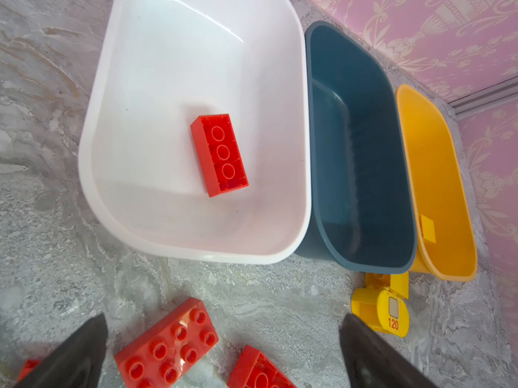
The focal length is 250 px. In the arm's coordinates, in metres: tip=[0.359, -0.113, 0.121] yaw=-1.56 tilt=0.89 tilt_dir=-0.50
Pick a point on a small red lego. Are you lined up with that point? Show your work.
Small red lego: at (160, 356)
Where the gripper would land if it went straight down: (143, 297)
Offset right in the image ≈ 0.008 m
Offset up in the image ≈ -0.031 m
Image right, in the arm's axes = (cos(yaw), sin(yaw)) = (cos(-1.56), sin(-1.56)) = (0.011, -1.000)
Image up, in the arm's axes = (-sin(yaw), cos(yaw)) = (1.000, 0.011)
Move = offset right × image right + offset up × image up = 0.008 × (0.011, -1.000) + (-0.031) × (1.000, 0.011) = (-0.031, -0.008) m
New position = tip + move = (0.359, -0.113) + (-0.031, -0.008) = (0.328, -0.121) m
Length of the move = √((-0.031)² + (-0.008)²) = 0.032 m
Lined up (within 0.02 m)? 0.032 ≥ 0.02, so no
